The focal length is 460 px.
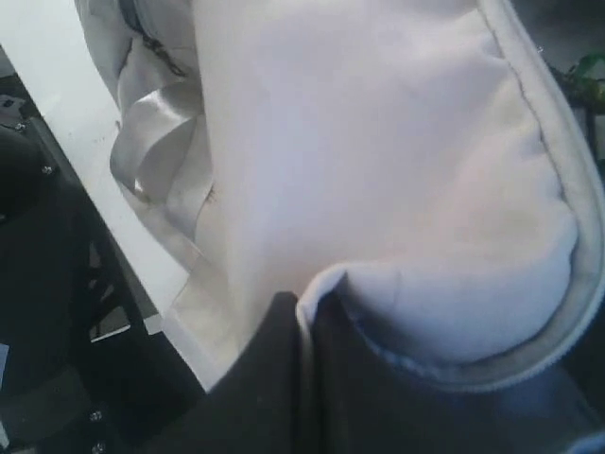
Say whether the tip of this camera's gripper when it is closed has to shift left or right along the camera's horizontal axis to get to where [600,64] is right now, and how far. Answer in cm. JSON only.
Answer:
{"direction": "right", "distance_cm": 19.6}

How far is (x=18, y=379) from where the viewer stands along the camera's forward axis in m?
0.524

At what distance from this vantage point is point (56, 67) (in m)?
0.536

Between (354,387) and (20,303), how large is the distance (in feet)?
1.781

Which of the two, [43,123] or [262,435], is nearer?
[262,435]

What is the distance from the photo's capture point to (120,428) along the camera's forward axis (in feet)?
1.279

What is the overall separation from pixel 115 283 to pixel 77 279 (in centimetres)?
5.6

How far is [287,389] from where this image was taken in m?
0.076

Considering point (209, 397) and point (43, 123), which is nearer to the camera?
point (209, 397)

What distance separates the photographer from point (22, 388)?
0.523 metres

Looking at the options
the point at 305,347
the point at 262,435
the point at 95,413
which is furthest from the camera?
the point at 95,413

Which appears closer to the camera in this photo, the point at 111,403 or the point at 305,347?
the point at 305,347

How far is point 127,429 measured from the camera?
401mm

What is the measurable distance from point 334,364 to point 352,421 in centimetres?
1.8

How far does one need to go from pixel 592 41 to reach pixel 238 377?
34.4 centimetres

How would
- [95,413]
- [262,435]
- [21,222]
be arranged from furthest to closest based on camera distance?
1. [21,222]
2. [95,413]
3. [262,435]

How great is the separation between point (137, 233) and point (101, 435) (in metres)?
0.168

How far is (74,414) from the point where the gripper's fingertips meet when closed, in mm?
358

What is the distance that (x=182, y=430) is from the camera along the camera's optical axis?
0.065 m

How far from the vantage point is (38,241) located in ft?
1.628

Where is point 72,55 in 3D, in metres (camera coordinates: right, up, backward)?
(-0.259, 0.172, -0.532)

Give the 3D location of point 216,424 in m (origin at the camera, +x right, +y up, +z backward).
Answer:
(-0.012, -0.030, -0.066)

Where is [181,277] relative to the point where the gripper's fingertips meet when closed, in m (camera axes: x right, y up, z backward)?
(-0.104, -0.026, -0.280)

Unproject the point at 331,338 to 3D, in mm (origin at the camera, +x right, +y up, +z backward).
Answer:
(6, -26, -93)

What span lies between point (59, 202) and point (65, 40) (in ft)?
0.649

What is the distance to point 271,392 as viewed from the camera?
0.075 m

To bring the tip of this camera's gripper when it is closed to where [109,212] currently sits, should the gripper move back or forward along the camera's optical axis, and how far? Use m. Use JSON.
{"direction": "forward", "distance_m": 0.330}
